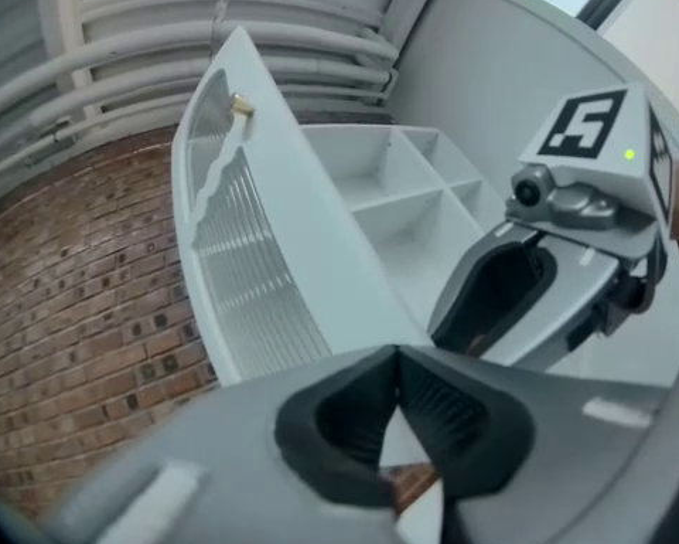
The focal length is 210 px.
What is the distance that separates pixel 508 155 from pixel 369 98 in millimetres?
1045

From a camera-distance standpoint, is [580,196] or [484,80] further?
[484,80]

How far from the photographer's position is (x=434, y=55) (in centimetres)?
80.5

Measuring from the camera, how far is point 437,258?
736mm

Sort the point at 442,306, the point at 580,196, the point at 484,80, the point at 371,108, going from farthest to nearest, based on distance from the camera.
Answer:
the point at 371,108
the point at 484,80
the point at 442,306
the point at 580,196

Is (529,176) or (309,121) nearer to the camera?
(529,176)

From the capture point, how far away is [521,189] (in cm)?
9.5

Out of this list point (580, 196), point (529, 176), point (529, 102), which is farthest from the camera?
point (529, 102)

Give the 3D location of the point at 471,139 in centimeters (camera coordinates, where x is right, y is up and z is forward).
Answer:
(71.1, 72.9, 88.8)

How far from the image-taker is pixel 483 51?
58.2 cm

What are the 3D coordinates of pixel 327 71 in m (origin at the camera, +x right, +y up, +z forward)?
(-0.115, 1.031, 0.844)

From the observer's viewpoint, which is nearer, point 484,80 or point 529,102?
point 529,102

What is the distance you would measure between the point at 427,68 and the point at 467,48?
0.292m

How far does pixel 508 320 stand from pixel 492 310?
0.050m

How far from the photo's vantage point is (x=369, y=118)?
47.98 inches

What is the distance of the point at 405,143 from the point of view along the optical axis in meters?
0.652

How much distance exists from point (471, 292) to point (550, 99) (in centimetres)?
116.5

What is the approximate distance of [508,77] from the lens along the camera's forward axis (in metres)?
0.558

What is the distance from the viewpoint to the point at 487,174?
0.899 meters

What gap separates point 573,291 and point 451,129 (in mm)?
1341

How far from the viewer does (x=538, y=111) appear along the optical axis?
53.1cm

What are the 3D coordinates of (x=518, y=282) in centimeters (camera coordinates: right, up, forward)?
(12.1, -1.1, 11.6)

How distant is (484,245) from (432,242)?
2.130ft
